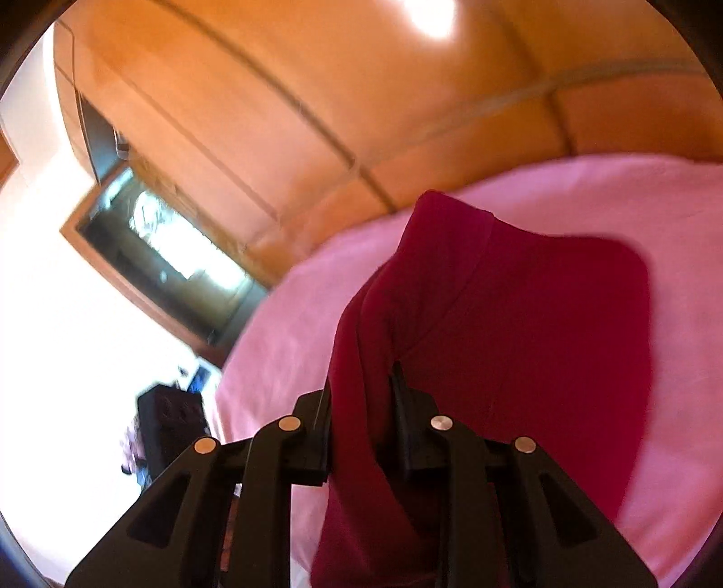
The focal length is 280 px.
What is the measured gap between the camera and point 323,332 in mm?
481

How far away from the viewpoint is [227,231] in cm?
89.1

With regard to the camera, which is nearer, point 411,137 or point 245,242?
point 411,137

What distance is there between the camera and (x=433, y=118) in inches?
12.83

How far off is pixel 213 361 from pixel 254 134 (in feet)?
7.286

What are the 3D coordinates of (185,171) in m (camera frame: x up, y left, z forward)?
(0.426, 0.553, 0.692)

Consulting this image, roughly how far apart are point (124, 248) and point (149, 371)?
4.142 feet

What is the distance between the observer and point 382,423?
0.089 meters

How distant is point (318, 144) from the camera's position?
1.523ft

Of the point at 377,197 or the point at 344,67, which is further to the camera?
the point at 377,197

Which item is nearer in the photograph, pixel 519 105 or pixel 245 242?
pixel 519 105

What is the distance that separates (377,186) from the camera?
0.484 meters

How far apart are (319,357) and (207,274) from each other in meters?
2.604

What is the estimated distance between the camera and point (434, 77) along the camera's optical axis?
0.267 meters

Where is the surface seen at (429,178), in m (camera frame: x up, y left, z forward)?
(0.212, -0.120, 0.425)

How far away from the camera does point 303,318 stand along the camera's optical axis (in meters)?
0.559

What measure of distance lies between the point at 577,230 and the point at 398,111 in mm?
291
